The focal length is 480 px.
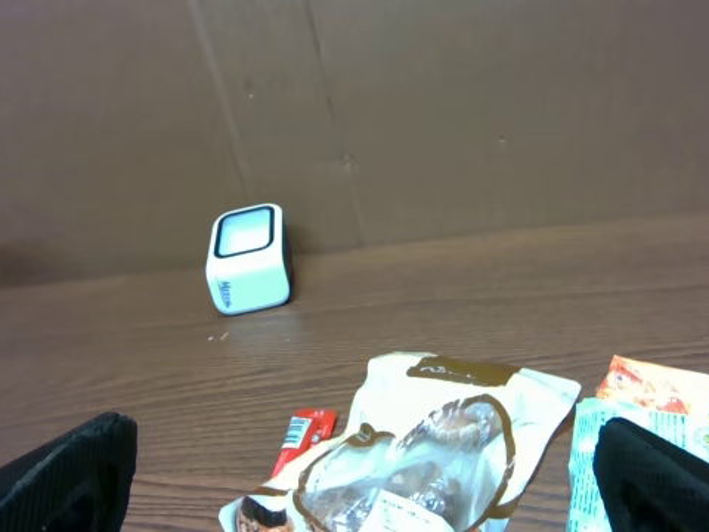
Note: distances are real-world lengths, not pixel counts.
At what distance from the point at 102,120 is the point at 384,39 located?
407mm

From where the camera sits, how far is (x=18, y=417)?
46.8 cm

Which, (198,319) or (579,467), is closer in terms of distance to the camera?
(579,467)

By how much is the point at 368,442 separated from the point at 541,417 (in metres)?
0.12

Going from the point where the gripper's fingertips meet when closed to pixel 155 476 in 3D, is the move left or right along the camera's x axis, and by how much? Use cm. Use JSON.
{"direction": "left", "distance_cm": 14.9}

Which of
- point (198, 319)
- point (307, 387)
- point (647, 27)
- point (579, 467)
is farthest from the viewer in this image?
point (198, 319)

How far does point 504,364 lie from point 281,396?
0.19 meters

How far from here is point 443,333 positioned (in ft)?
1.43

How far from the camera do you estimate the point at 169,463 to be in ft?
1.20

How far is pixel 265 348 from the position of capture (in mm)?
484

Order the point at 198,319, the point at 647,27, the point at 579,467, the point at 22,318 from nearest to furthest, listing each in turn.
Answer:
the point at 579,467, the point at 647,27, the point at 198,319, the point at 22,318

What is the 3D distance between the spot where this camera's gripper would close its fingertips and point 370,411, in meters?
0.26

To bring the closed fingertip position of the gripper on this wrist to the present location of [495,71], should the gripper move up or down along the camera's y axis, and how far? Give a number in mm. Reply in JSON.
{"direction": "up", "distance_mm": 248}

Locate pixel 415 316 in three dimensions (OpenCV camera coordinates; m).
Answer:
(0.061, 0.050, 0.473)

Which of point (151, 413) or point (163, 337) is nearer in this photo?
point (151, 413)

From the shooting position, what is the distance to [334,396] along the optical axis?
0.39 m

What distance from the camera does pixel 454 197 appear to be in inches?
23.51

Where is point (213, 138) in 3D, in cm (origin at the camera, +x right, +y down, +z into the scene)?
(-18.5, -16.9, 63.6)

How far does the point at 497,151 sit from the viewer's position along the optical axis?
559mm

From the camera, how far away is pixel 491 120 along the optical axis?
1.788ft

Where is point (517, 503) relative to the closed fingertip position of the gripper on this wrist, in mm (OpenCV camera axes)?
(91, 102, 176)

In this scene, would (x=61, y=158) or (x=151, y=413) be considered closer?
(x=151, y=413)

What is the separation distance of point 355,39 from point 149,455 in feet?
1.52

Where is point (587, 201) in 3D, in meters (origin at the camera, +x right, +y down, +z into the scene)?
(0.278, -0.077, 0.562)

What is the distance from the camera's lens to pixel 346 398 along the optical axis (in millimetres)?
387

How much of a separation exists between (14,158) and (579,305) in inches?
31.88

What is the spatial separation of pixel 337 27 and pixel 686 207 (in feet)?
1.48
